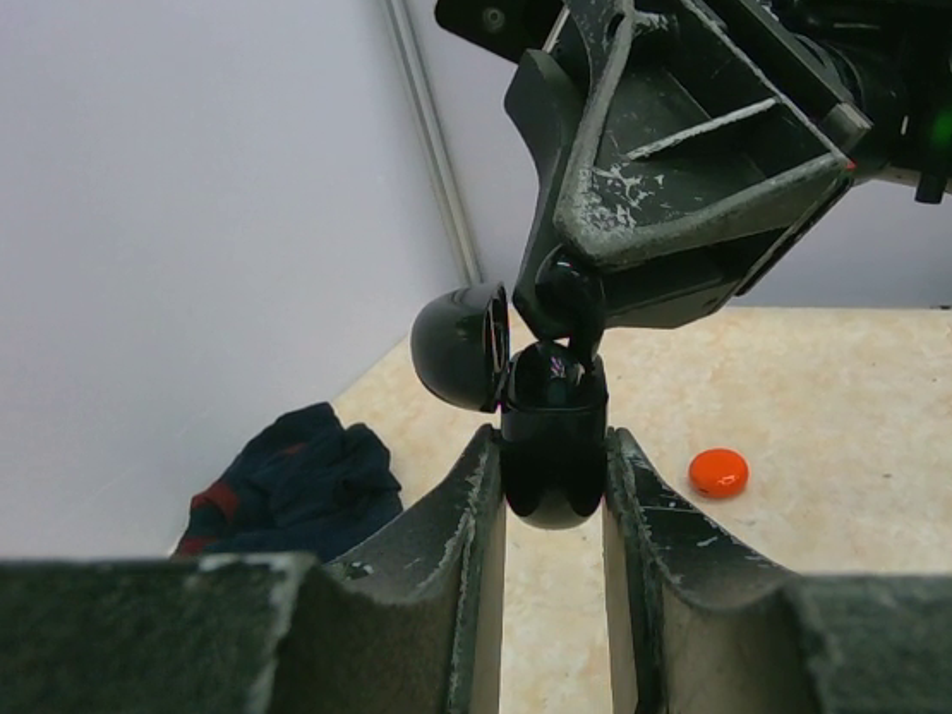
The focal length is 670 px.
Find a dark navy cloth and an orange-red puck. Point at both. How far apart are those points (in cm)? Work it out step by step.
Dark navy cloth: at (311, 486), depth ~ 58.7 cm
Orange-red puck: at (719, 469), depth ~ 55.5 cm
Offset across the image ~ 35.1 cm
Depth offset = 58.7 - 55.5 = 3.2 cm
Distance = sqrt(offset across the image**2 + depth offset**2) = sqrt(35.1**2 + 3.2**2) = 35.2 cm
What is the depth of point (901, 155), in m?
0.262
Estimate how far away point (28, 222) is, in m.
0.526
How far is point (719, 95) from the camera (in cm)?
17.1
